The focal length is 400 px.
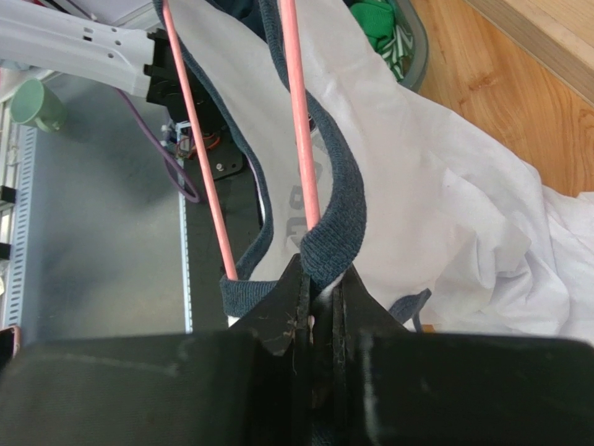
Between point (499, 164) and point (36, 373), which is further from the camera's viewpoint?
point (499, 164)

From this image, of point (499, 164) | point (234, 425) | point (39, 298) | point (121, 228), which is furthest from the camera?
point (39, 298)

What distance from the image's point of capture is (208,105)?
0.538m

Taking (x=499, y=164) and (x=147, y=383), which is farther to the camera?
(x=499, y=164)

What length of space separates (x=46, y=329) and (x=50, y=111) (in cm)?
38.0

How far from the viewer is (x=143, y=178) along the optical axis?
0.656m

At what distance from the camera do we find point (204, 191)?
1.944 ft

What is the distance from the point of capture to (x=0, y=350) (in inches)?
27.74

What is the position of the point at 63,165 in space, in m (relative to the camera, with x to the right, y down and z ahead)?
(-0.423, -0.105, 0.756)

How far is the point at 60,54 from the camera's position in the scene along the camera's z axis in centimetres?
44.8

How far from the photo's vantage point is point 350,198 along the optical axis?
0.125 metres

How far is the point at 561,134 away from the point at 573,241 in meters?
0.132

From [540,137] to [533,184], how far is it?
0.282 ft

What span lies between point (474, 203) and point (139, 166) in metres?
0.534

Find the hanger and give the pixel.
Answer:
[300, 121]

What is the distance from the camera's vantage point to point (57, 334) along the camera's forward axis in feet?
2.144

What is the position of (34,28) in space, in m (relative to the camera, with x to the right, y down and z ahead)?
(-0.271, -0.203, 0.433)

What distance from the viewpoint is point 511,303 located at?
34.8 cm
